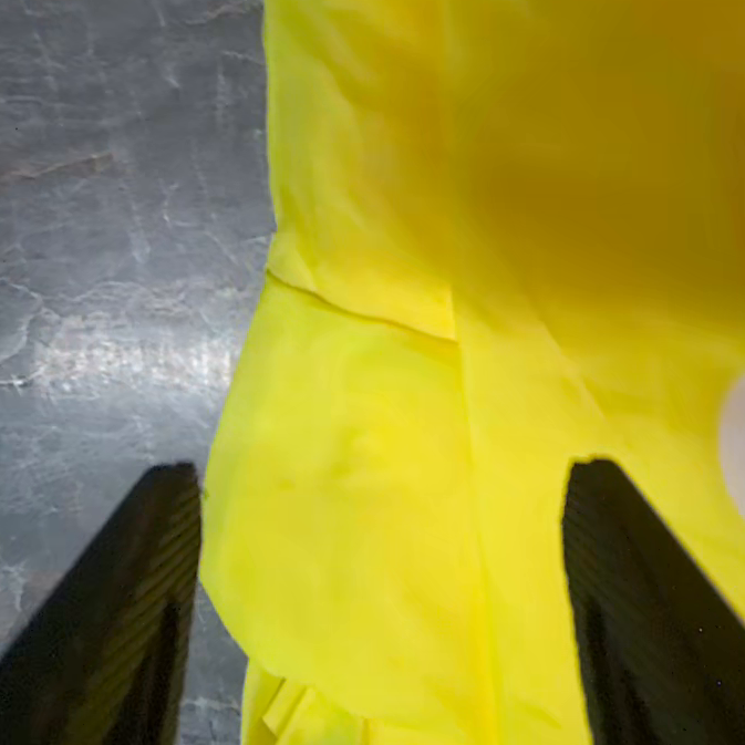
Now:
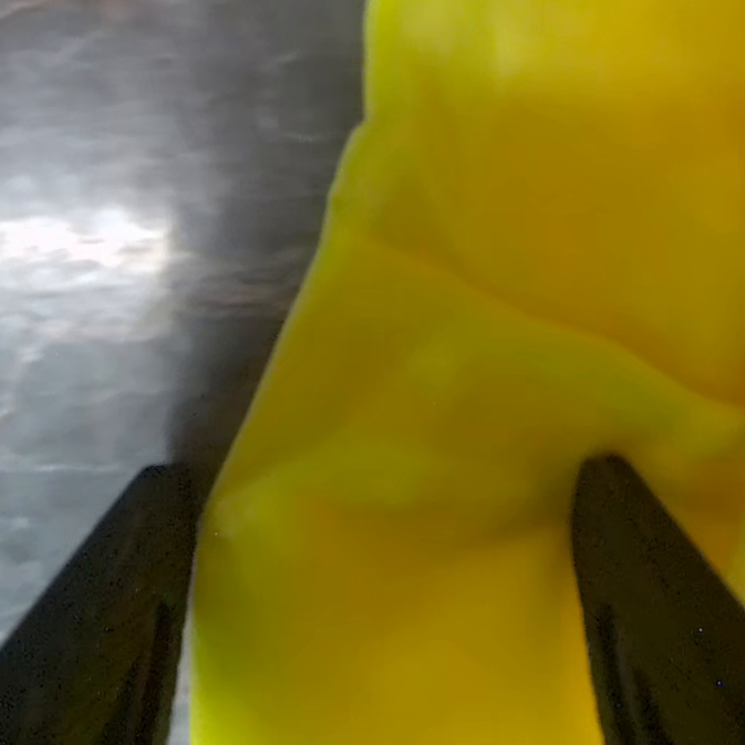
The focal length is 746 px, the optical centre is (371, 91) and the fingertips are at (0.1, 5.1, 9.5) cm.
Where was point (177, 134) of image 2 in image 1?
[127, 223]
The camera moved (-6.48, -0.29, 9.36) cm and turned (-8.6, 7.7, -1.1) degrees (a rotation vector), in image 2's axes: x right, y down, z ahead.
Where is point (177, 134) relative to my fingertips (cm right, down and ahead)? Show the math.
Same point in image 1: (127, 223)
Lens distortion: small
Corrected for the turn = (127, 223) rotated by (8.6, -7.7, 1.1) degrees = (13, 108)
Parallax in x = 13 − 177 = -164 px
Pixels from centre = 13 − 371 = -358 px
Depth = (focal length × move right − pixels from centre × move ahead) ÷ parallax = (746 × (-6.48) − (-358) × 9.36) ÷ (-164) = (-4834.08 − (-3350.88)) ÷ (-164) = -1483.2 ÷ (-164) = 9.0 cm
Right of the camera = (x − centre x) × depth ÷ focal length = (177 − 371) × 9.0 ÷ 746 = -2.3 cm
Down from the camera = (y − centre y) × depth ÷ focal length = (134 − 91) × 9.0 ÷ 746 = 0.5 cm
Offset = (right, down, depth) − fingertips = (-2.3, 0.5, 9.0) − (0.1, 5.1, 9.5) = (-2.4, -4.6, -0.5) cm
Between the fingers? no
